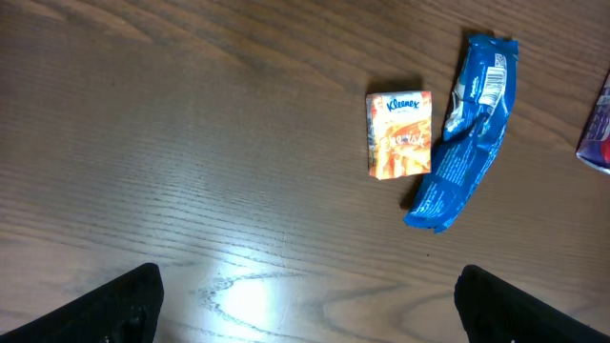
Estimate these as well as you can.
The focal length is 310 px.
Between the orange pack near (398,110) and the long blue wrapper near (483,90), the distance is 81 millimeters.
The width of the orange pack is 55 millimeters.
